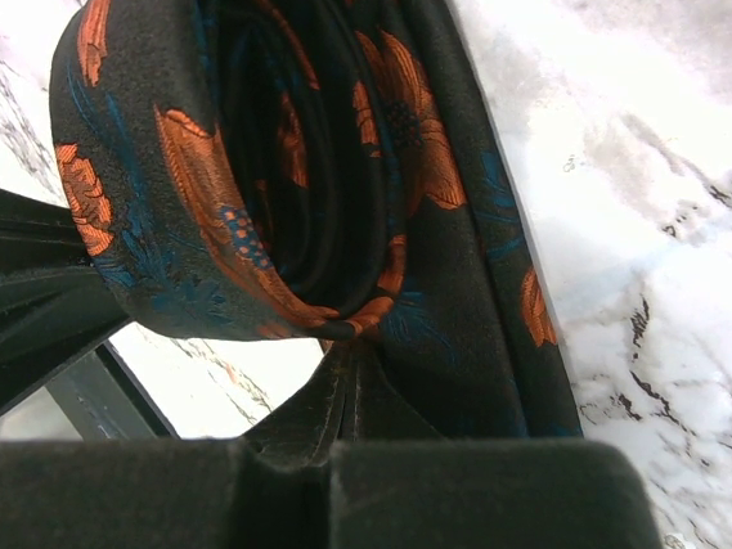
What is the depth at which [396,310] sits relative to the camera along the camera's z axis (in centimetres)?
12.4

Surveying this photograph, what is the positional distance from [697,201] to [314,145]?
0.08m

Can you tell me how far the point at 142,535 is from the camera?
0.098 feet

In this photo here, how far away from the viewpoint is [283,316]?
0.09 meters

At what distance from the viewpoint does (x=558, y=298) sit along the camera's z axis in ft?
0.35

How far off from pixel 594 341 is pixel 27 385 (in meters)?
0.14

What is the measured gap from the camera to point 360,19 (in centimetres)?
10.6

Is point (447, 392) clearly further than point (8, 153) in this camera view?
No

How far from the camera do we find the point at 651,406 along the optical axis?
0.344ft

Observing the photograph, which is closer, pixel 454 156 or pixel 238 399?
pixel 454 156

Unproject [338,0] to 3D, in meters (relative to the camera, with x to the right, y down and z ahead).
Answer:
(-0.006, -0.057, 0.106)

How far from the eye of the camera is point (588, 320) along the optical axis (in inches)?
4.18

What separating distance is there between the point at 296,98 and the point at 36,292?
0.246 feet

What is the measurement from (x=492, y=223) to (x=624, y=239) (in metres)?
0.03

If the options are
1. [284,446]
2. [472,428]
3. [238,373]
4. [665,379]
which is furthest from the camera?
[238,373]

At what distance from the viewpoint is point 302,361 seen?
0.578 ft

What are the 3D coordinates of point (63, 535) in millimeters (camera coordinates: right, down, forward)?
(-18, 16, 30)

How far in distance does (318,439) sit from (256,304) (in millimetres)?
26

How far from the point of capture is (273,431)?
8.2 cm

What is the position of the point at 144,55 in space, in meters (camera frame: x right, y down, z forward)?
(-0.034, -0.033, 0.077)

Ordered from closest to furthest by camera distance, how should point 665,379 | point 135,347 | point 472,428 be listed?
1. point 665,379
2. point 472,428
3. point 135,347

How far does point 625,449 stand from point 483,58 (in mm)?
91
